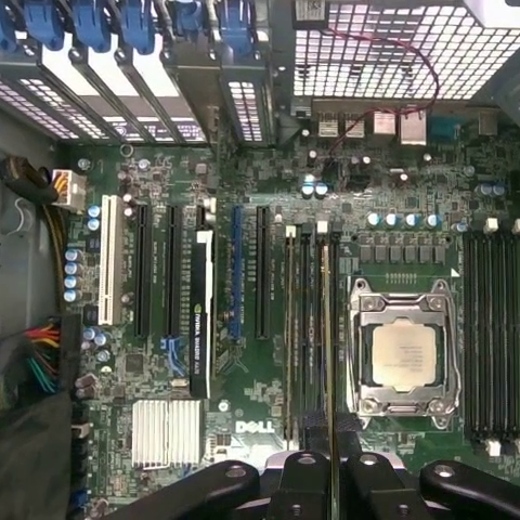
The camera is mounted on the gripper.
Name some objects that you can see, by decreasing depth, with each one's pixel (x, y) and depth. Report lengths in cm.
silver heatsink: [165, 433]; 27.9 cm
white power connector: [70, 186]; 27.3 cm
multicolored cable bundle: [43, 363]; 25.6 cm

